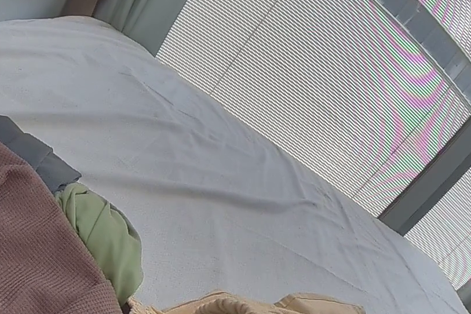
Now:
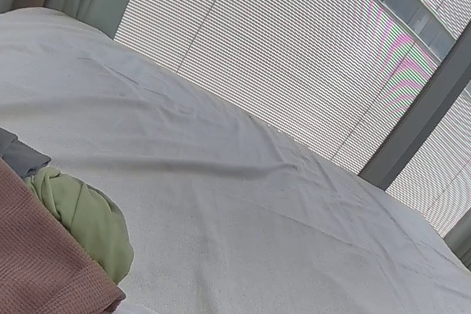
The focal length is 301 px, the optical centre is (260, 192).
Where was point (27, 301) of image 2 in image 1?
[41, 310]
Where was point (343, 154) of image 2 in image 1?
[366, 194]
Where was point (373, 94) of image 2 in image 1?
[403, 137]
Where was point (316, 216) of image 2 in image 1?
[329, 256]
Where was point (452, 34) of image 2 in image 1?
out of view
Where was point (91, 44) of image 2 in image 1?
[133, 60]
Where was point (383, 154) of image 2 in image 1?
[406, 198]
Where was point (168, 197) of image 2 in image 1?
[187, 223]
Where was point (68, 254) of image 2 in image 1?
[85, 272]
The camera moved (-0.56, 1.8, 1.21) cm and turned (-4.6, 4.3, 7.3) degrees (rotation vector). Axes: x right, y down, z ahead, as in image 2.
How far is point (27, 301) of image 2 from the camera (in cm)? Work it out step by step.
Same point in image 1: (41, 310)
Lens distortion: too large to triangulate
Estimated depth ≈ 14.6 cm
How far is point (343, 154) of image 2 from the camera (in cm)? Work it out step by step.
Same point in image 1: (366, 194)
Lens distortion: small
Corrected for the turn = (366, 194) rotated by (4.6, -4.3, -7.3) degrees = (340, 158)
Disparity in y = 158 - 154 = 4 px, too small to triangulate
Estimated depth ≈ 144.4 cm
